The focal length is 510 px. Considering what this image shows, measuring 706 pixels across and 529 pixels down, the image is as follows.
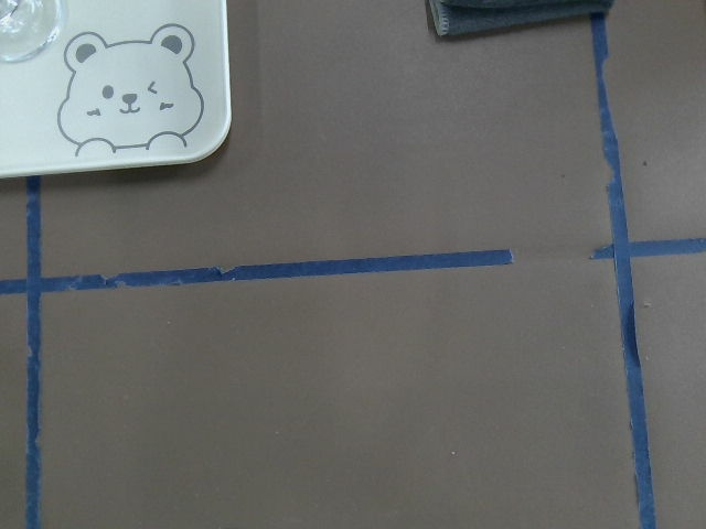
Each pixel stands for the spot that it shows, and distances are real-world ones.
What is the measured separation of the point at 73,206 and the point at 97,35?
125mm

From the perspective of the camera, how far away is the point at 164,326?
1.128 ft

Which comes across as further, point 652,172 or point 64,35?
point 64,35

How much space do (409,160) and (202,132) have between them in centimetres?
14.4

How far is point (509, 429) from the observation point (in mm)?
329

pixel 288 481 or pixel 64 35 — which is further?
pixel 64 35

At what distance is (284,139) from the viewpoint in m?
0.353

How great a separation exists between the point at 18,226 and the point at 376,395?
0.897ft

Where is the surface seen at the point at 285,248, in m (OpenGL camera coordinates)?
(-0.047, 0.010, -0.346)

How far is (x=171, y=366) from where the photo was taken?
1.120ft

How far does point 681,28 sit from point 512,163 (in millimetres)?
152

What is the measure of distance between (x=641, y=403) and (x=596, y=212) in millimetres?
128

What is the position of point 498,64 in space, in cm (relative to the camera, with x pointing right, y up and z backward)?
(9.9, 13.7, -35.3)

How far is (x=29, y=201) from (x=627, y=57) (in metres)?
0.426

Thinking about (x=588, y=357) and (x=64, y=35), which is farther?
(x=64, y=35)

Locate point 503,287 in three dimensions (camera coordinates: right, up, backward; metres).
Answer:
(0.099, -0.016, -0.338)

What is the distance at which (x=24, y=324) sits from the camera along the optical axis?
13.68 inches

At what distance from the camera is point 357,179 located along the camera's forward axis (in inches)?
13.73

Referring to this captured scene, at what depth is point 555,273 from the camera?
33.7cm

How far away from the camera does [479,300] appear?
338 millimetres

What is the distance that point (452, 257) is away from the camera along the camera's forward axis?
0.341 m
